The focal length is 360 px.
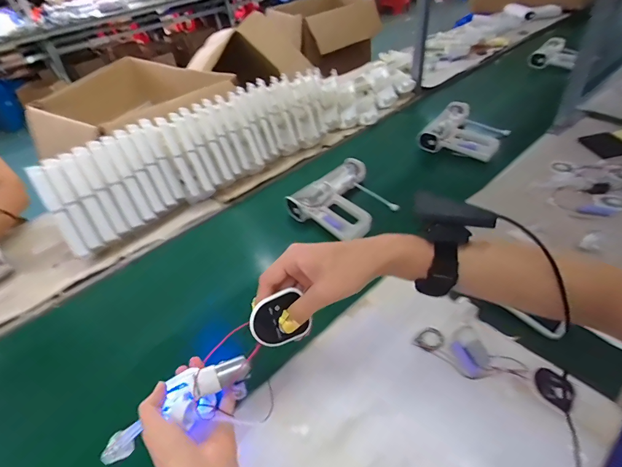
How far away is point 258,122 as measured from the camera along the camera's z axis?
3.115ft

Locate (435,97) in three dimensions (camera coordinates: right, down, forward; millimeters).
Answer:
(421, -461, 1202)

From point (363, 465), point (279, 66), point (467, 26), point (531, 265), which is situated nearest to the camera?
point (531, 265)

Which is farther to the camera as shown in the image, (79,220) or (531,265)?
(79,220)

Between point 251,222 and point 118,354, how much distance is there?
36.5 cm

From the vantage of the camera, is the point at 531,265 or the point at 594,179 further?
the point at 594,179

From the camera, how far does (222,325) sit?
745 mm

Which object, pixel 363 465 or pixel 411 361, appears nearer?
pixel 363 465

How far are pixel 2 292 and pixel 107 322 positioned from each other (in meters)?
0.251

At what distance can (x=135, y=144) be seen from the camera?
814 millimetres

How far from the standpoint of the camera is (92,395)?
2.045ft

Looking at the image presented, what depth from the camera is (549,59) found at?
47.00 inches

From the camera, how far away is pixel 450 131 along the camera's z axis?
36.32 inches

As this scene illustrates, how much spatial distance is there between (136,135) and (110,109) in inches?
40.52

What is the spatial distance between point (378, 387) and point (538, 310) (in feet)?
0.779

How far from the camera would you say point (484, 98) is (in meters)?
1.103

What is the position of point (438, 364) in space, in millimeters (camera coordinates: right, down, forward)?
(176, 180, 489)

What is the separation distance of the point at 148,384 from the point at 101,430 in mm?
97

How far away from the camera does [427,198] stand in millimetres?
321

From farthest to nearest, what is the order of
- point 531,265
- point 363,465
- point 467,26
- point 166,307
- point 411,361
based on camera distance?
1. point 467,26
2. point 166,307
3. point 411,361
4. point 363,465
5. point 531,265

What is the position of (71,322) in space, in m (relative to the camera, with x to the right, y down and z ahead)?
(-0.440, 0.164, 0.652)

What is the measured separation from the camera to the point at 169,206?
829 mm

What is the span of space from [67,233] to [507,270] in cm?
77.9
